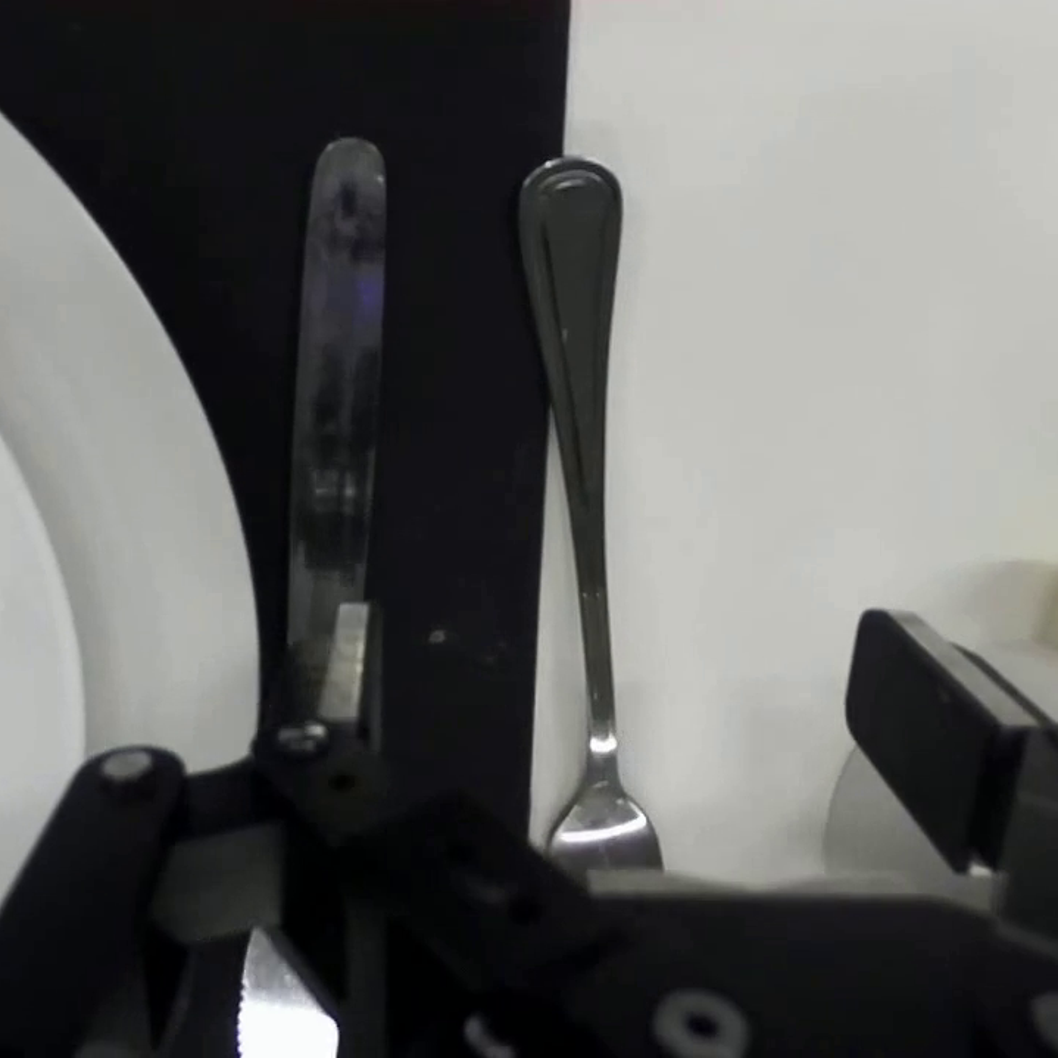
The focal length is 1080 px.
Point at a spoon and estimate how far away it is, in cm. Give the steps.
Position in the image: (586, 483)
Endpoints: (562, 158), (605, 868)
Span in the image = sqrt((605 - 562)^2 + (868 - 158)^2) = 711 px
Real span ≈ 14.3 cm
Distance = focal length * real span / span in the image = 1080 * 14.3 / 711 = 21.7 cm
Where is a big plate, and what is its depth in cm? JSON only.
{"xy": [156, 514], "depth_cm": 17.4}
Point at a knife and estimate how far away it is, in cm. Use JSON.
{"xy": [340, 380], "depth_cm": 19.3}
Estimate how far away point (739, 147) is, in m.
0.19
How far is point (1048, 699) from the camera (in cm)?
19.9
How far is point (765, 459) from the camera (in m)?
0.21
